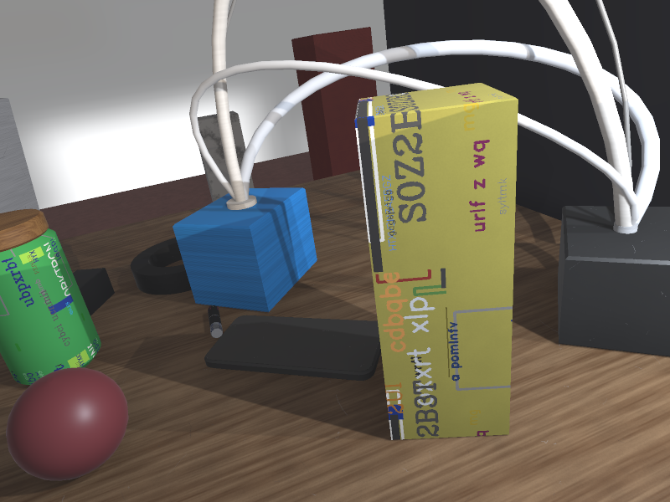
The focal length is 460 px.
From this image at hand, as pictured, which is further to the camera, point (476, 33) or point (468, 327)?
point (476, 33)

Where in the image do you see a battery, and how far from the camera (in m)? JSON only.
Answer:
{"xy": [214, 321], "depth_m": 0.420}

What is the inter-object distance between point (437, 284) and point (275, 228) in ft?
0.774

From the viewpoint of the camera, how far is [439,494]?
0.812ft

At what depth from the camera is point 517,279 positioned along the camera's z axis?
1.427ft

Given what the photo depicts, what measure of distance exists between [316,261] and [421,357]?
287 mm

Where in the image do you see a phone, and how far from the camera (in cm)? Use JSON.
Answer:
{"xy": [299, 347], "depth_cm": 37.0}

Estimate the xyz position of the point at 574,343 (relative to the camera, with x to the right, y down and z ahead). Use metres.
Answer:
(0.174, 0.067, 0.338)

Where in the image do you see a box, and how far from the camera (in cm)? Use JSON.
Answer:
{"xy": [442, 254], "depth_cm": 22.9}

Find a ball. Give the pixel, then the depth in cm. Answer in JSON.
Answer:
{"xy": [67, 423], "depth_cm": 26.1}

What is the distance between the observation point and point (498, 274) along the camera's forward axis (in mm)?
231

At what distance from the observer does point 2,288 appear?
0.341 metres

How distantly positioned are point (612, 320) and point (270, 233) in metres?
0.284

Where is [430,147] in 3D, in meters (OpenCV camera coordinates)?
(0.043, -0.046, 0.207)

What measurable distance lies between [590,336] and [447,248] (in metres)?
0.175

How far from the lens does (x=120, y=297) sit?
51.5 centimetres

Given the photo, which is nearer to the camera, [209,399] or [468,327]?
[468,327]

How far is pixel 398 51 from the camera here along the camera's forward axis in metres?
0.415

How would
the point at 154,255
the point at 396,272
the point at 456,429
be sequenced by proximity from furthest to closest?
1. the point at 154,255
2. the point at 456,429
3. the point at 396,272

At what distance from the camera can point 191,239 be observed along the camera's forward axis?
17.22 inches

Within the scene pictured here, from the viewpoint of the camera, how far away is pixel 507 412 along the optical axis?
0.880 feet
